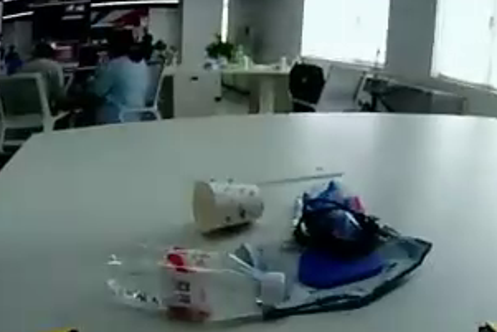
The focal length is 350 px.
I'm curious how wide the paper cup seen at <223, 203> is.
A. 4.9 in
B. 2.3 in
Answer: B
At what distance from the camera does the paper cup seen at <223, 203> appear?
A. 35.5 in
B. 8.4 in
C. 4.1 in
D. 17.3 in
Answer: D
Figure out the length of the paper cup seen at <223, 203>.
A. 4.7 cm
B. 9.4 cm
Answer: B
